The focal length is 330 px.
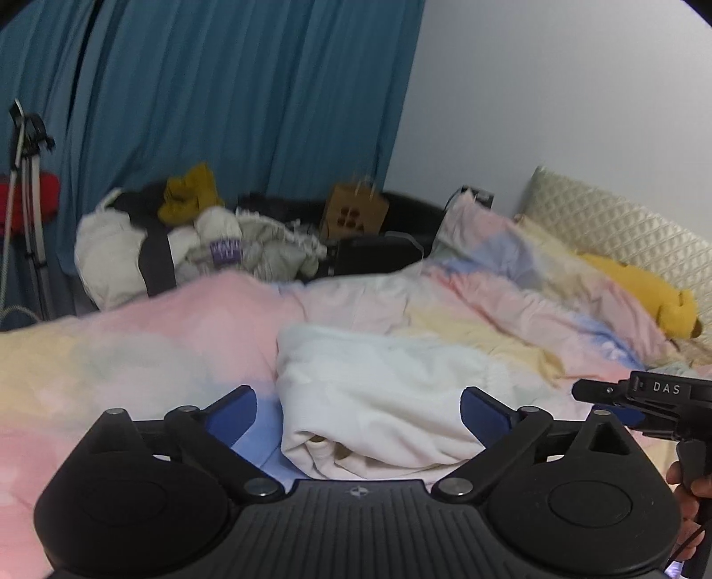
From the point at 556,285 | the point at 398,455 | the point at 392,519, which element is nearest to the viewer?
the point at 392,519

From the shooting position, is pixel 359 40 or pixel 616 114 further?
pixel 359 40

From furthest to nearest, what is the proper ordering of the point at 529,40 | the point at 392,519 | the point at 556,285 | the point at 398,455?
the point at 529,40 → the point at 556,285 → the point at 398,455 → the point at 392,519

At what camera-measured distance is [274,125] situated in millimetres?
1447

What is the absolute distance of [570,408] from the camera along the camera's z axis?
0.472 metres

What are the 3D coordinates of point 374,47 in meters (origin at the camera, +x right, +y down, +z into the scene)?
(0.072, -1.492, 1.531)

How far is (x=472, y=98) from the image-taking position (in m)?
1.529

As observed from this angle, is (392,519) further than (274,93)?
No

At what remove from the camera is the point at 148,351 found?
393 millimetres

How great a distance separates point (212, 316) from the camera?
1.523 ft

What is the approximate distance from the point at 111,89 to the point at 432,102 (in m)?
1.685

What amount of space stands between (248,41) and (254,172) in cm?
66.0

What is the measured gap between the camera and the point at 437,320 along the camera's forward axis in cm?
64.9

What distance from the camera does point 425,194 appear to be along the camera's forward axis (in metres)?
1.913

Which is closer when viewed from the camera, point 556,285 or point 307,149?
point 556,285

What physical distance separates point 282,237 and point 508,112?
1.283m

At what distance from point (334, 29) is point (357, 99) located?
0.445 m

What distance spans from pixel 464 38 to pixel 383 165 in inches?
38.47

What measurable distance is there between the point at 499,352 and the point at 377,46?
1.854m

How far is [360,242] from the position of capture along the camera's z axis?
1.156 meters

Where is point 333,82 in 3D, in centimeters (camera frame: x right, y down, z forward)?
(-14.8, -118.5, 150.1)

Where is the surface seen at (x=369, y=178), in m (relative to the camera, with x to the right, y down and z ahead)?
(0.050, -0.800, 1.987)

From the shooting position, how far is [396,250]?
1.231 metres
